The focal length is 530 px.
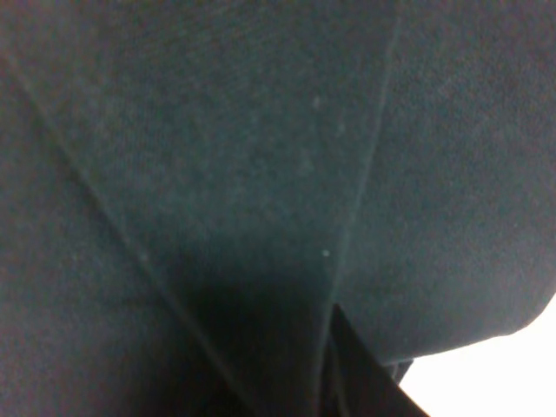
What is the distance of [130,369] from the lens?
4.22 inches

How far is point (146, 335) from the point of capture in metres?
0.119

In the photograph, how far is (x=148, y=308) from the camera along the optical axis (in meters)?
0.125

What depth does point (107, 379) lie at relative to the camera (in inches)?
3.78

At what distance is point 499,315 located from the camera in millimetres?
150

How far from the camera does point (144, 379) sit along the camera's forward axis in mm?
119

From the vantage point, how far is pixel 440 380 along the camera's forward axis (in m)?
0.191
